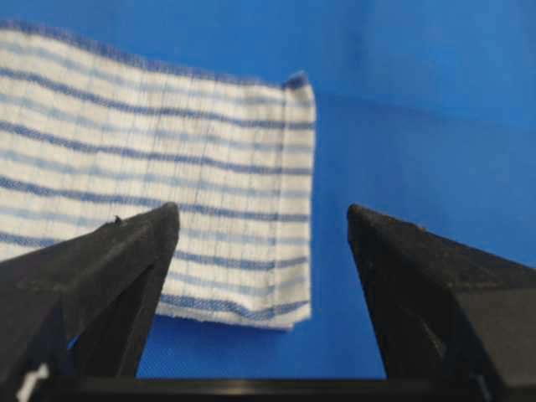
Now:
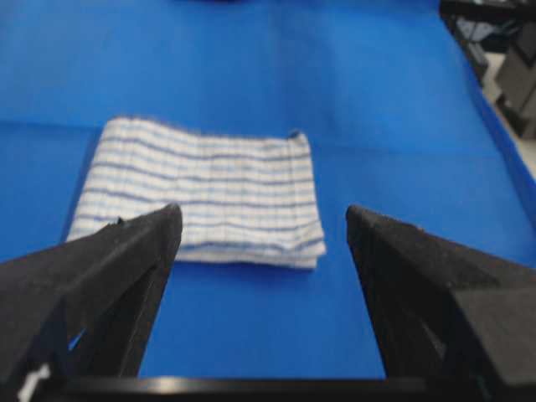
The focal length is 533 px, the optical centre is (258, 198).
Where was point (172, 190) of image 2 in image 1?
[86, 173]
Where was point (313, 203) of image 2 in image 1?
[305, 218]
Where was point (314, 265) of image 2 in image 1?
[290, 330]
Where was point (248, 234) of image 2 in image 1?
[194, 274]
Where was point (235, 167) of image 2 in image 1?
[194, 135]
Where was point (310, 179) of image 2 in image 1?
[307, 171]
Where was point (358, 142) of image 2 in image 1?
[393, 95]
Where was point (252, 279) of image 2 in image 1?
[191, 345]
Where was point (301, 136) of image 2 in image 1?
[307, 86]
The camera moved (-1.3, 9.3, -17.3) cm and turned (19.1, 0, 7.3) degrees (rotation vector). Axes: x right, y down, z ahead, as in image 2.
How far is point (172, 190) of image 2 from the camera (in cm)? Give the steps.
Same point in image 1: (86, 173)
Lens distortion: small
Corrected for the turn = (86, 173) rotated by (-19.1, 0, -7.3) degrees = (88, 378)
Parallax in y = 378 - 190 = 188 px
Pixels from centre = 378 - 198 = 180 px
Depth = (focal length · move down - pixels from centre · move ahead) / parallax = (533 · 9.3 - 180 · (-17.3)) / 188 = (4956.9 - (-3114)) / 188 = 8070.9 / 188 = 42.9 cm
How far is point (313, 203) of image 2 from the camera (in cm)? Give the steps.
Same point in image 1: (305, 218)
Lens distortion: small
Corrected for the turn = (305, 218) rotated by (-19.1, 0, -7.3) degrees = (323, 398)
Parallax in y = 398 - 203 = 195 px
Pixels from centre = 398 - 198 = 200 px
Depth = (focal length · move down - pixels from centre · move ahead) / parallax = (533 · 9.3 - 200 · (-17.3)) / 195 = (4956.9 - (-3460)) / 195 = 8416.9 / 195 = 43.2 cm
